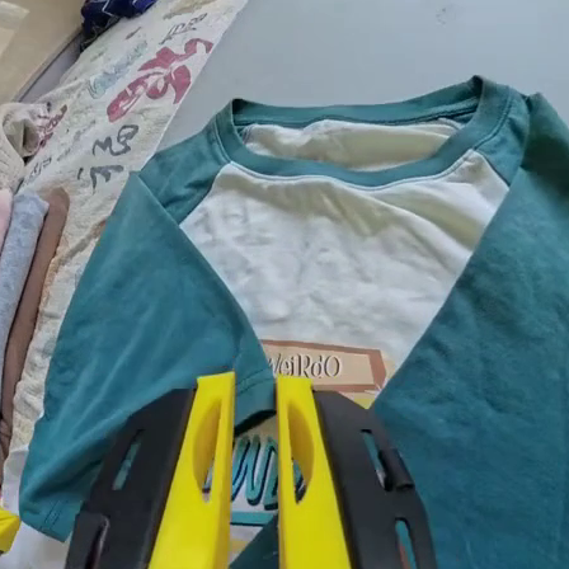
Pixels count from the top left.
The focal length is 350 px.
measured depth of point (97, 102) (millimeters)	626
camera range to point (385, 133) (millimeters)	249
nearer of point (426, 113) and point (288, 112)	point (426, 113)
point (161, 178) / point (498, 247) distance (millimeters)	294
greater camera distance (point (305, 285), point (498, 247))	point (305, 285)
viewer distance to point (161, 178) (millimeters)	341
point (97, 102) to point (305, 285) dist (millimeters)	662
